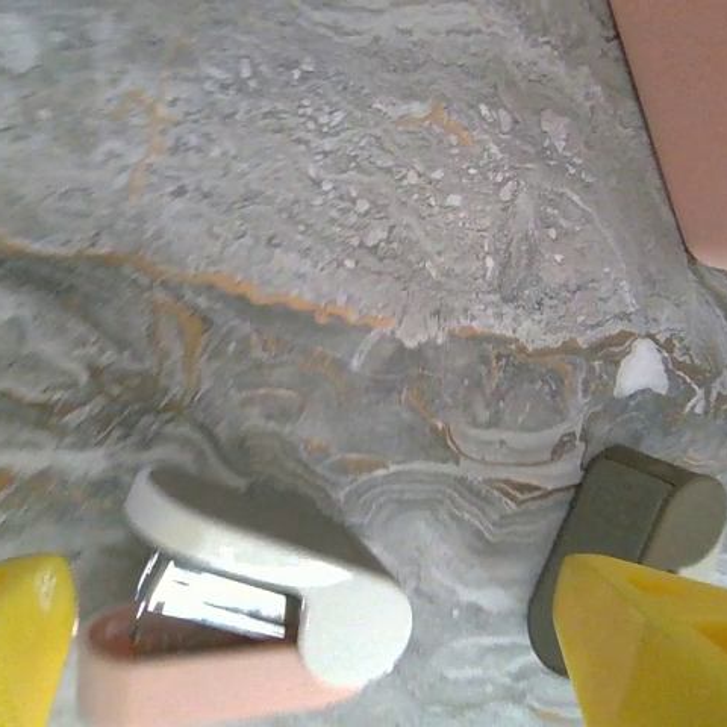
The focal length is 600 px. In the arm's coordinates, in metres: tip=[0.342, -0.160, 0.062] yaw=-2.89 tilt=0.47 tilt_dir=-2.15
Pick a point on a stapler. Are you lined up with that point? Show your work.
Stapler: pixel (253, 606)
Where the gripper would land: (271, 530)
Error right in the picture ~ -0.002 m
Error up in the picture ~ -0.019 m
Picture right, in the arm's axes = (cos(yaw), sin(yaw)) = (cos(-2.89), sin(-2.89)) = (-0.969, -0.249)
Picture up, in the arm's axes = (-sin(yaw), cos(yaw)) = (0.249, -0.969)
Move = error right * picture right + error up * picture up = -0.002 * (-0.969, -0.249) + (-0.019) * (0.249, -0.969) = (-0.003, 0.019) m
Target = tip + move = (0.342, -0.160) + (-0.003, 0.019) = (0.339, -0.141) m
Distance to move = sqrt((-0.003)**2 + 0.019**2) = 0.019 m
Lined up (within 0.02 m)? 0.019 < 0.02, so yes
